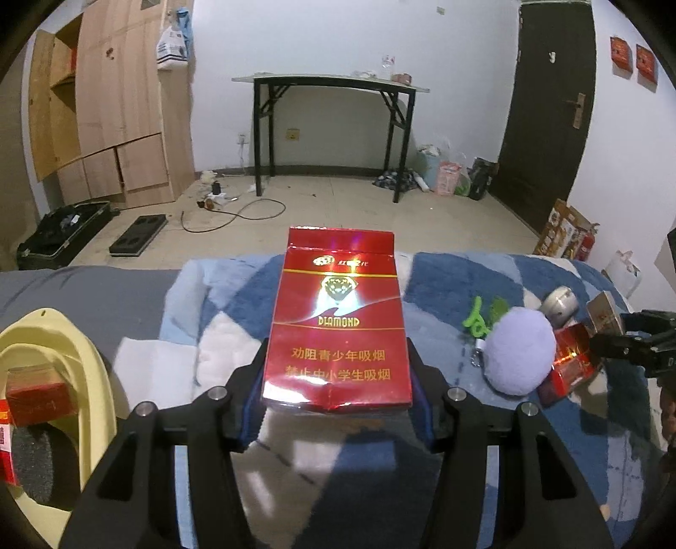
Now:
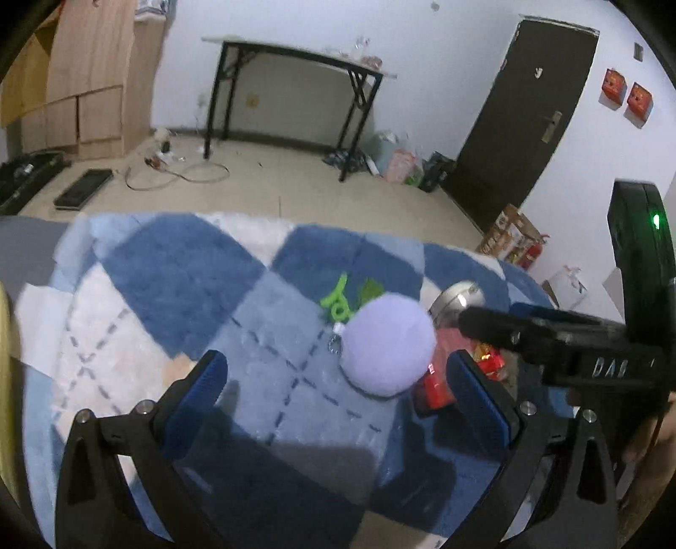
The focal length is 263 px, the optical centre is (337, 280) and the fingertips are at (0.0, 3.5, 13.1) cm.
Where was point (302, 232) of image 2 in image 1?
[422, 262]
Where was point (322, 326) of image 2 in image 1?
[462, 345]
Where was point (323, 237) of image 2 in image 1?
[440, 264]
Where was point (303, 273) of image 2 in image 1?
[435, 299]
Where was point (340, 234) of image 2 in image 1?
[450, 259]
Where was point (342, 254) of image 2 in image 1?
[459, 277]
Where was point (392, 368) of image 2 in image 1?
[530, 371]
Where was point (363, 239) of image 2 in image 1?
[468, 260]
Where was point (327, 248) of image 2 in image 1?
[446, 274]
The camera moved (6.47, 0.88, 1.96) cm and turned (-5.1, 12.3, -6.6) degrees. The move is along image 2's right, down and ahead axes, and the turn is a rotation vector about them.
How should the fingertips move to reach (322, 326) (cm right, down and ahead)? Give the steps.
Same point in image 1: (462, 345)
Lens distortion: too large to triangulate
Estimated depth ≈ 19.7 cm
Right of the camera = (x - centre x) · depth / focal length = (322 - 337) · 19.7 / 263 = -1.1 cm
Down from the camera = (y - centre y) · depth / focal length = (326 - 280) · 19.7 / 263 = 3.4 cm
From the fingertips = (right, down, depth) - fingertips = (-1.1, 3.4, 19.7) - (0.0, 3.5, 13.1) = (-1.1, -0.1, 6.6) cm
Between the fingers? no
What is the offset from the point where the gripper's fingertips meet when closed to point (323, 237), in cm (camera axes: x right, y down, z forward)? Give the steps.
Same point in image 1: (440, 264)
Lens distortion: too large to triangulate
Estimated depth ≈ 24.4 cm
Right of the camera = (x - centre x) · depth / focal length = (323 - 337) · 24.4 / 263 = -1.3 cm
Down from the camera = (y - centre y) · depth / focal length = (237 - 280) · 24.4 / 263 = -4.0 cm
From the fingertips = (right, down, depth) - fingertips = (-1.3, -4.0, 24.4) - (0.0, 3.5, 13.1) = (-1.3, -7.5, 11.3) cm
Between the fingers? no
